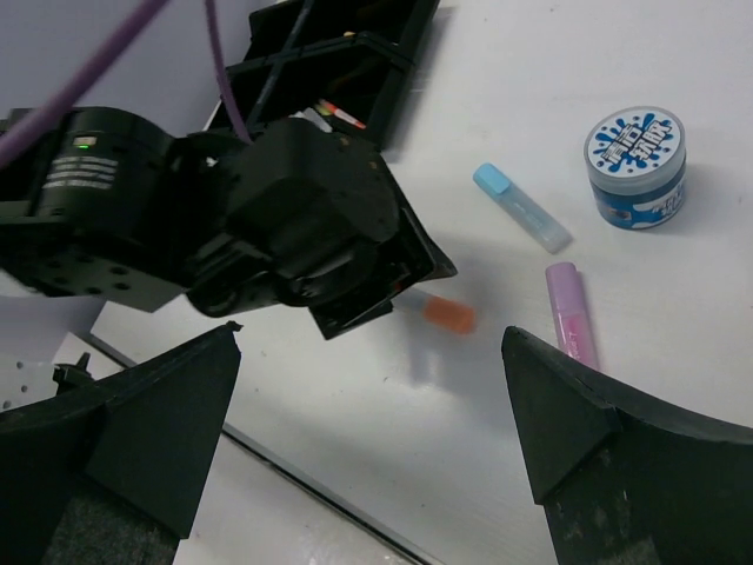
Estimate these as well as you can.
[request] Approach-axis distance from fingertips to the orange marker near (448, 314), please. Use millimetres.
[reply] 154 mm.
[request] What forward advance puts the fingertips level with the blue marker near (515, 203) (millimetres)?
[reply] 239 mm.
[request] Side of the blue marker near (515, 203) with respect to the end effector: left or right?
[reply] Right.
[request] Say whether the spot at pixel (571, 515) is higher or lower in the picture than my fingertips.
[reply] Lower.
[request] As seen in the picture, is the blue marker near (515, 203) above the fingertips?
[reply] Yes.
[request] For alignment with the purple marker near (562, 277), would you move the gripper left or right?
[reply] Right.
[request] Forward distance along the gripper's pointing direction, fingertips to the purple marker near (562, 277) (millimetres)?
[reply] 153 mm.
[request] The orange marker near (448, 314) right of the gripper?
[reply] Yes.
